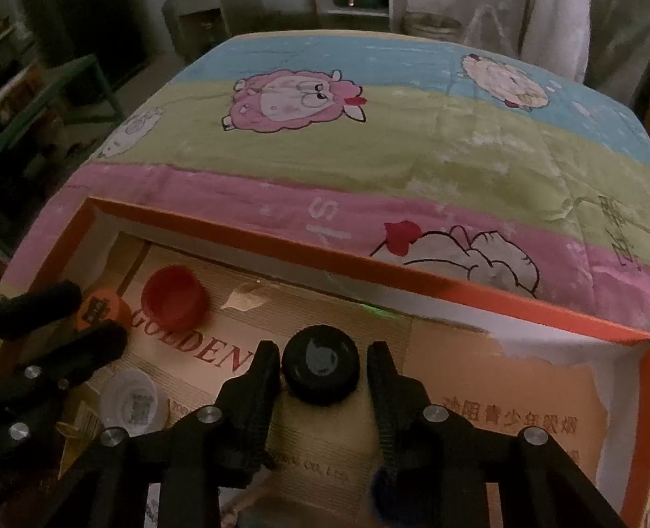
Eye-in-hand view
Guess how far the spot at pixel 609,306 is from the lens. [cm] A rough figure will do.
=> 13
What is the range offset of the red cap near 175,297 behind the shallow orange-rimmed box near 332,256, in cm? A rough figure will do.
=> 2
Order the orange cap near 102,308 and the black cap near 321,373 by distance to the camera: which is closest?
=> black cap
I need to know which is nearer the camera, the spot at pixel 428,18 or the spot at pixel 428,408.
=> spot at pixel 428,408
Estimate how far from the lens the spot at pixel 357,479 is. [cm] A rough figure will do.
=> 10
